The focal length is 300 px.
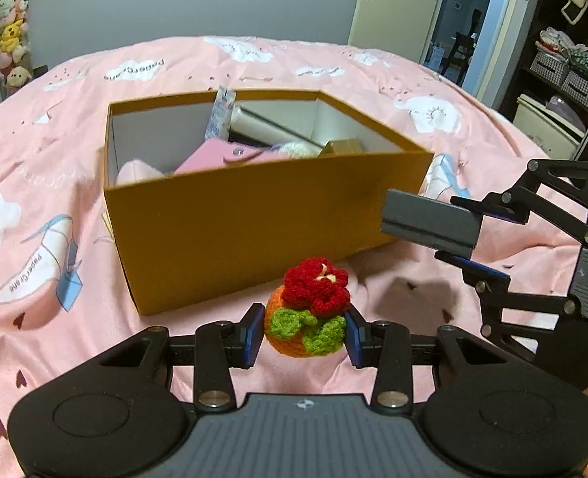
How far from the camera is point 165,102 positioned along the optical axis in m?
0.30

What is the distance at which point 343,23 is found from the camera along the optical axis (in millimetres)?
1844

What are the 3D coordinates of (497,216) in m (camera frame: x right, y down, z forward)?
(0.140, -0.016, 0.175)

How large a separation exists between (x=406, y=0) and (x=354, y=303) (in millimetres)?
2582

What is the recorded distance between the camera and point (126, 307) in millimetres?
218

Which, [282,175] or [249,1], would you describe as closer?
[282,175]

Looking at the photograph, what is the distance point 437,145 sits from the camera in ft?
1.32

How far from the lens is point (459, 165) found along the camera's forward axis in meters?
0.39

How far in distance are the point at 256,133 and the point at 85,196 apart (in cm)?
21.6

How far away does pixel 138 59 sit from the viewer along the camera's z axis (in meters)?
0.63

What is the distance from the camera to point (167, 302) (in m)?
0.22

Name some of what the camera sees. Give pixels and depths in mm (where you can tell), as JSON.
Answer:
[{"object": "pink cloud-print bedsheet", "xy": [405, 101]}, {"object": "crocheted toy", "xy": [311, 308], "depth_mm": 126}, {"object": "open mustard-yellow box", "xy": [238, 227], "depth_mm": 207}, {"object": "door", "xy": [388, 3], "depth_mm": 1725}, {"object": "pink pouch", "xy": [218, 155], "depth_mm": 261}]

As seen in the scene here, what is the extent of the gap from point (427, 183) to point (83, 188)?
1.408ft

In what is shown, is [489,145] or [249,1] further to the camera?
[249,1]

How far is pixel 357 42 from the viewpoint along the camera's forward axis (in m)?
1.94

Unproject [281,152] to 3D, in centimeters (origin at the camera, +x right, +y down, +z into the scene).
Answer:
(-1.2, -8.1, 27.7)

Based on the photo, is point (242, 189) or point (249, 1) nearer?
point (242, 189)

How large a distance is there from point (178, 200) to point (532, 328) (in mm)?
225
